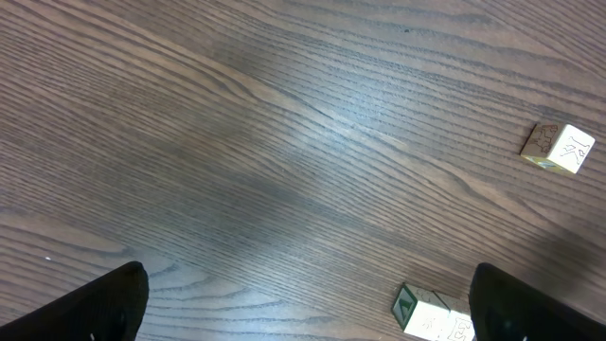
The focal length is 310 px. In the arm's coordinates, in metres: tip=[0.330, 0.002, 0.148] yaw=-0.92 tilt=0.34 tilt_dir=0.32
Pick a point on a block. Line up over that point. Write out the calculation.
Block: pixel (559, 145)
Where the gripper would land: (281, 186)
Gap right in the picture: about 0.213 m
Gap up in the picture: about 0.035 m
Picture right, in the arm's axes = (cos(yaw), sin(yaw)) = (cos(-0.92), sin(-0.92)) = (0.606, -0.796)
Picture up, in the arm's axes = (-sin(yaw), cos(yaw)) = (0.796, 0.606)
Move = gap right * picture right + gap up * picture up = 0.213 * (0.606, -0.796) + 0.035 * (0.796, 0.606) = (0.157, -0.148) m
Target = tip + move = (0.330, 0.002) + (0.157, -0.148) = (0.487, -0.146) m
Distance to move = sqrt(0.157^2 + (-0.148)^2) = 0.216 m
Lined up before the move (within 0.02 m)? 0.216 >= 0.02, so no
